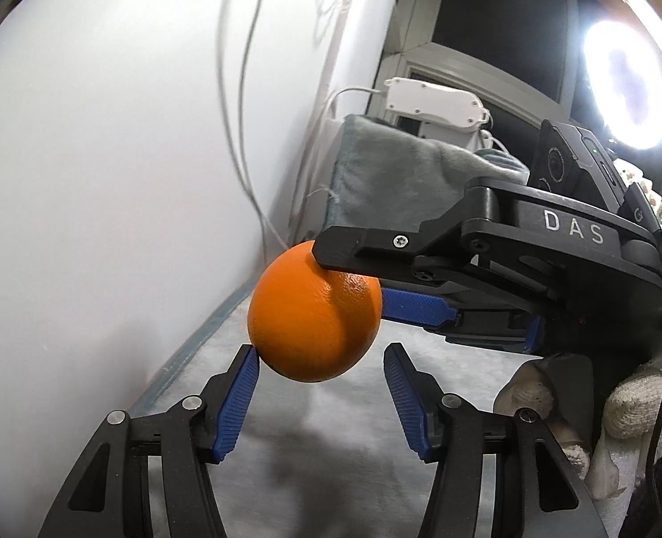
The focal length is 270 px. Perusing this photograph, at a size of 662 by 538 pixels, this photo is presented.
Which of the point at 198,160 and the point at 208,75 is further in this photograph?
the point at 198,160

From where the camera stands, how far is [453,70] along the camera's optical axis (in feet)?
2.49

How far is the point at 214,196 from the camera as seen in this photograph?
191 millimetres

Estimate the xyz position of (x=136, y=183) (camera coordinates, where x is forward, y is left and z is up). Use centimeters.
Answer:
(11.2, 10.2, 4.7)

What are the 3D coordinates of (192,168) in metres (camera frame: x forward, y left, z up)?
(0.153, 0.090, 0.067)

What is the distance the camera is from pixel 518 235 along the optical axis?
58 mm

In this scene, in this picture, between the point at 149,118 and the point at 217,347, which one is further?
the point at 217,347

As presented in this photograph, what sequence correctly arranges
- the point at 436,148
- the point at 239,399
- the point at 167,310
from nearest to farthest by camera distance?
the point at 239,399 → the point at 167,310 → the point at 436,148

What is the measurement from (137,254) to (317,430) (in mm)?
164

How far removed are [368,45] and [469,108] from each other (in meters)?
0.25

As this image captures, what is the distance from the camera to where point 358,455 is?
6.02 inches

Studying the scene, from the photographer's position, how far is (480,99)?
81.0 cm

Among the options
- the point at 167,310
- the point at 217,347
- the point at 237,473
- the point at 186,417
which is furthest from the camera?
the point at 217,347

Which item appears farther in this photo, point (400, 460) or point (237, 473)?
point (400, 460)

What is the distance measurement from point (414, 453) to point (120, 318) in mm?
219

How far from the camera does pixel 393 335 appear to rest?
0.905 ft

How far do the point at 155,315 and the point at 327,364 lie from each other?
0.13m

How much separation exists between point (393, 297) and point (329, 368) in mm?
67

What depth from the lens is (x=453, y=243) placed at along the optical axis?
77 millimetres

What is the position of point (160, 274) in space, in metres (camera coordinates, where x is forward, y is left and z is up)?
(0.157, 0.114, -0.003)

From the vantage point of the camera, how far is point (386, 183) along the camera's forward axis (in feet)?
1.02

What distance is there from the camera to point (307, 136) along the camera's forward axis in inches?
12.39

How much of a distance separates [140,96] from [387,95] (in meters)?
0.32
